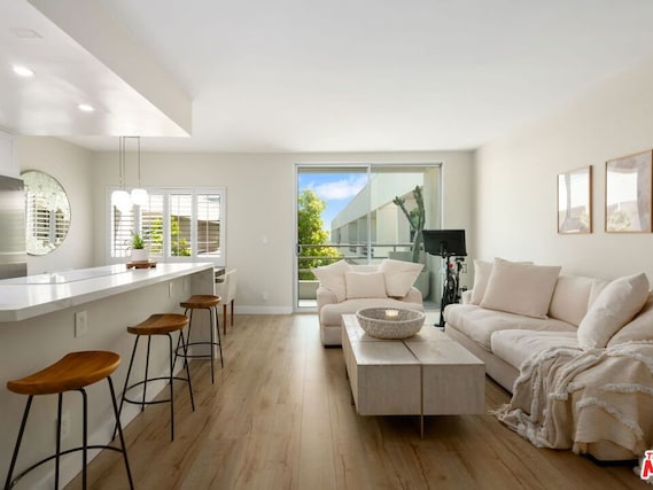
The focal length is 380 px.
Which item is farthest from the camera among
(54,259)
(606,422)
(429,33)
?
(54,259)

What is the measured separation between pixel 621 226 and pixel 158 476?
3.66 m

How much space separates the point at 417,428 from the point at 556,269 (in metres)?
2.20

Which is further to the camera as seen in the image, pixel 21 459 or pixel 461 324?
pixel 461 324

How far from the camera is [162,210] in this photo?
20.0ft

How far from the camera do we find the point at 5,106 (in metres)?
3.09

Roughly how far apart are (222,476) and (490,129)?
15.3 feet

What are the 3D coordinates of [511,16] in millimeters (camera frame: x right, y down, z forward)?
(1163, -1437, 2384)

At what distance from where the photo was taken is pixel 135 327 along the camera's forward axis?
2294 mm

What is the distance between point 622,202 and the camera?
3050 millimetres

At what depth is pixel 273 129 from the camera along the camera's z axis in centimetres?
474

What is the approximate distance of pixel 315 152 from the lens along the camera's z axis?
5.96m

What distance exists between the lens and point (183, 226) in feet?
20.0

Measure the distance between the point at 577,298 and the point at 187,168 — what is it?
547 centimetres

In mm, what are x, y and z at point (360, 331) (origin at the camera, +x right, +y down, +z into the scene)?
(277, 690, 3043)

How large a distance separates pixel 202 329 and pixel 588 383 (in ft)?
10.4

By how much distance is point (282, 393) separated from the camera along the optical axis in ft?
9.58

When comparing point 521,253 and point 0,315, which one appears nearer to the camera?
point 0,315

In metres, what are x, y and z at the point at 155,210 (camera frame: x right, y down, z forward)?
(-2.72, -0.55, 6.08)

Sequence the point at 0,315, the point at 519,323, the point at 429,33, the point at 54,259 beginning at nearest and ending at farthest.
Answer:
the point at 0,315 < the point at 429,33 < the point at 519,323 < the point at 54,259

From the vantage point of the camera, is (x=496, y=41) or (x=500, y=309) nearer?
(x=496, y=41)

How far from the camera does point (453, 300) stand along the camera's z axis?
5.15 meters

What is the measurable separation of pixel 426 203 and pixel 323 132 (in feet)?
7.29
